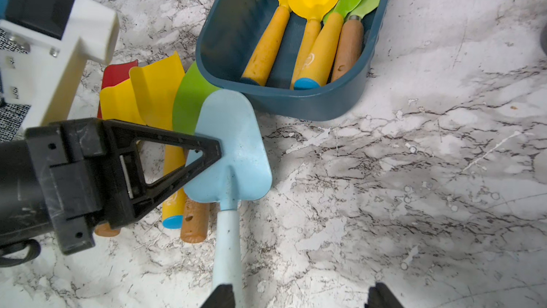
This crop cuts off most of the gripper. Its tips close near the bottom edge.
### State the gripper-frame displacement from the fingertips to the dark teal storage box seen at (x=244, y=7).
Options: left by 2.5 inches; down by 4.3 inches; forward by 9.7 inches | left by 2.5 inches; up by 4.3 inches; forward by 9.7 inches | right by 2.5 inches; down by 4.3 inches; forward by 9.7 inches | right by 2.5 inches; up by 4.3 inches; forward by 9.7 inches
left by 2.5 inches; up by 4.3 inches; forward by 9.7 inches

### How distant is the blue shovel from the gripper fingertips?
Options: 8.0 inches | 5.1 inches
5.1 inches

